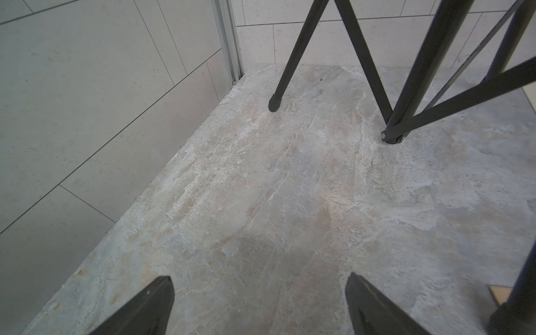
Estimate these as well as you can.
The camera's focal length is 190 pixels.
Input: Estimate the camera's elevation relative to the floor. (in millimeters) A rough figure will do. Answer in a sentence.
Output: It's 173 mm up.
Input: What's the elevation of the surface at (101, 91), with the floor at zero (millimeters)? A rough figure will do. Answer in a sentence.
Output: It's 93 mm up.
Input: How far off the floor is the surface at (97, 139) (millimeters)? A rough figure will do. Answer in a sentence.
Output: It's 56 mm up.
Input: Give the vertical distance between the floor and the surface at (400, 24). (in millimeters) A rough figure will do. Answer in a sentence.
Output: It's 43 mm up.
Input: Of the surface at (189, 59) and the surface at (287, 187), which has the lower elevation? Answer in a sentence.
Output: It's the surface at (287, 187).
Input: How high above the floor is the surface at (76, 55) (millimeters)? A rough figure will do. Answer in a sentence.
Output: It's 128 mm up.
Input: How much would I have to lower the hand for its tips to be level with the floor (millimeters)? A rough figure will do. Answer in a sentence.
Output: I'd estimate 69 mm.
